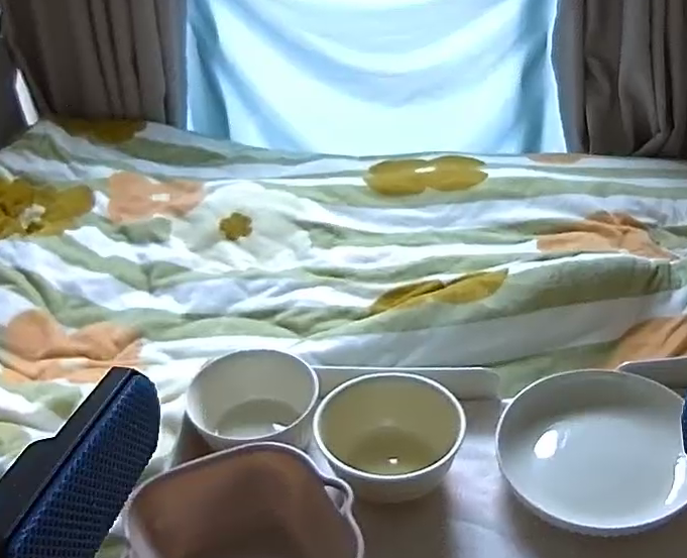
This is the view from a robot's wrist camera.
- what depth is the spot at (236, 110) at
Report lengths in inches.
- 69.0 inches
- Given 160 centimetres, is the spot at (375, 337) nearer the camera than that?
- Yes
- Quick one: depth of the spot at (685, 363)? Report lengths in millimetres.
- 541 millimetres
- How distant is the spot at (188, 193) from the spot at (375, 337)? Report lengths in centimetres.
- 67.9 centimetres
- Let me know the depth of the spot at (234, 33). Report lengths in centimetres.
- 164.3 centimetres
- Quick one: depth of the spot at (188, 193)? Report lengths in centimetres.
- 136.5 centimetres
